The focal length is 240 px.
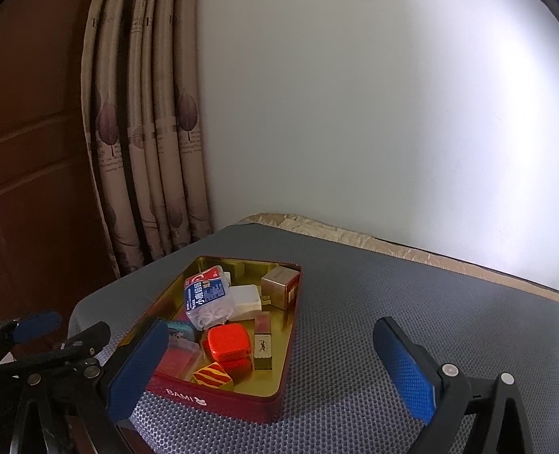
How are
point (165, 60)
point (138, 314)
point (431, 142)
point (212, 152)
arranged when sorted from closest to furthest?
point (138, 314), point (431, 142), point (165, 60), point (212, 152)

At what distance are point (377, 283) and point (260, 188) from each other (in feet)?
1.56

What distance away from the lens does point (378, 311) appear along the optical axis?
354 mm

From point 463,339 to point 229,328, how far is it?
0.34 meters

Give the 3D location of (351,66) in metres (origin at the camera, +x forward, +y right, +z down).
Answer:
(0.475, 0.175, -0.389)

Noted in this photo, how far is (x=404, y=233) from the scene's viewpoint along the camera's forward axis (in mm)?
555

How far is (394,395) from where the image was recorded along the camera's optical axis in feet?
0.67

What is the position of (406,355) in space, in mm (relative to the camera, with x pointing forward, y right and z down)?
(71, 47, 46)

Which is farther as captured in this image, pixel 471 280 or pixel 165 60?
pixel 165 60

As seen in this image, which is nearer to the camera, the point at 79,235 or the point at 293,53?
the point at 293,53

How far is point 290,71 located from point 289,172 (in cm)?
29.3

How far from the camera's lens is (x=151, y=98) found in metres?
0.62

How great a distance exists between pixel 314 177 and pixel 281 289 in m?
0.39

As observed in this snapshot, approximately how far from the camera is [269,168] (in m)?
0.71

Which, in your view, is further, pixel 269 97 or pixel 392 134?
pixel 269 97

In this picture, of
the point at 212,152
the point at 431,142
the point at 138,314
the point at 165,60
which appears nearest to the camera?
the point at 138,314

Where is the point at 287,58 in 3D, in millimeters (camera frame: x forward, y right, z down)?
(546, 27, -460)

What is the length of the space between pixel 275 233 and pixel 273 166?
0.22 metres

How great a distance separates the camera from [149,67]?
55.2cm

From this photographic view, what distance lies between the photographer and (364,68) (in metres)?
0.46

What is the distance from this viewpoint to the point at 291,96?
0.59 m

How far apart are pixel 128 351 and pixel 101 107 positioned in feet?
2.46

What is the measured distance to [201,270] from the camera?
39.5cm
